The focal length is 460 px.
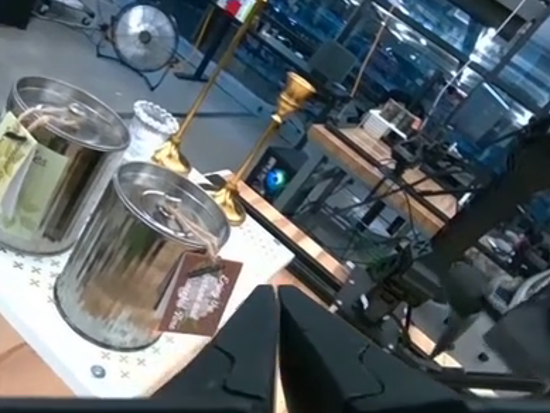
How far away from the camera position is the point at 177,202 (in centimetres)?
27.6

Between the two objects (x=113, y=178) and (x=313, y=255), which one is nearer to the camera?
(x=113, y=178)

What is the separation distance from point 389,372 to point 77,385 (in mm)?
227

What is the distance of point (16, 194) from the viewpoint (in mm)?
265

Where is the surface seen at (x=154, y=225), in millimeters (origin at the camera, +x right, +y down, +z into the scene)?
(-64, 10, 239)

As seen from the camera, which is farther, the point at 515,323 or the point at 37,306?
the point at 515,323

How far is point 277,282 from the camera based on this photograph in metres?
0.803

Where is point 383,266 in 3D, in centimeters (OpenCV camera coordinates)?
(18.3, 10.3, 79.0)

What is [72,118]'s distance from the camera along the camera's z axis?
0.941 feet

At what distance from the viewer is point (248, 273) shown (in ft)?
1.500

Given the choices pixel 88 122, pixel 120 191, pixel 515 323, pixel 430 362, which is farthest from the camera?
pixel 430 362

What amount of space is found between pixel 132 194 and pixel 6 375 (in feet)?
0.789

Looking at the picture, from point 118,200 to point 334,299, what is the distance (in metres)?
0.665

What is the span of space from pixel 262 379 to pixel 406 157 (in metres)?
2.451

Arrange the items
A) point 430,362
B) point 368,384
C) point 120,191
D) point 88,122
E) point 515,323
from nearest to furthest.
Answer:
point 368,384
point 120,191
point 88,122
point 515,323
point 430,362

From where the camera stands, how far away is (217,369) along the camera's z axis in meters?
0.064

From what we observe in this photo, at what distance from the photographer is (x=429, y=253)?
731 mm

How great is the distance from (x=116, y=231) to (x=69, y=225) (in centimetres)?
7.4

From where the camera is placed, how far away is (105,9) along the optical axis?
16.292 feet

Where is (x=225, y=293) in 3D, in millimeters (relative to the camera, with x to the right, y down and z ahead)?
(-30, 52, 270)

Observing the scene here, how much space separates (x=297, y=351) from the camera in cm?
8.2

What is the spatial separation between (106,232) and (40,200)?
58 mm
